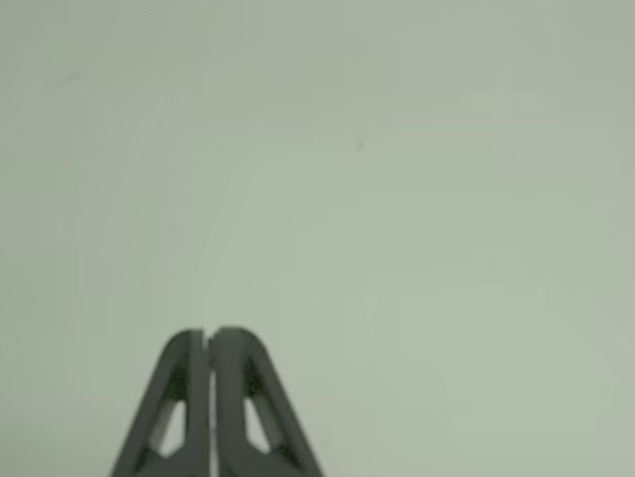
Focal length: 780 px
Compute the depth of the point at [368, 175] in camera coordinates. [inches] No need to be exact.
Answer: 26 inches
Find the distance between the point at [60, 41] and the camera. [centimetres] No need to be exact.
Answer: 59 centimetres
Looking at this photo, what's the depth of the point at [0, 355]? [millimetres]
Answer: 717 millimetres
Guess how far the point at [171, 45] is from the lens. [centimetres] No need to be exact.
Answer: 60 centimetres
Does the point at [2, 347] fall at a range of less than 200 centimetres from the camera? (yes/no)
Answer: Yes
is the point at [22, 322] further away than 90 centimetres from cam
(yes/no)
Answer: No
